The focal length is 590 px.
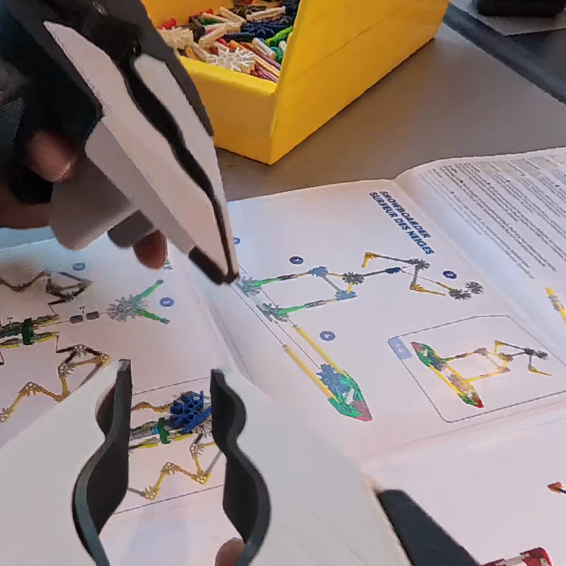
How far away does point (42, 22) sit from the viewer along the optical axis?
21.1 cm

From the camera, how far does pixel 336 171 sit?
408mm

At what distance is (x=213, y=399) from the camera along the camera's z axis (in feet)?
0.42

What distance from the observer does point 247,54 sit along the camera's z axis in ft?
1.67

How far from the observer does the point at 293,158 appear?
41.6cm

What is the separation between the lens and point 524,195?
39.9cm

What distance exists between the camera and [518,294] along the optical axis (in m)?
0.32

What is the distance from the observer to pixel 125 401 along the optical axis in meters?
0.12

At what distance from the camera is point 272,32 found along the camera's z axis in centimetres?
55.7
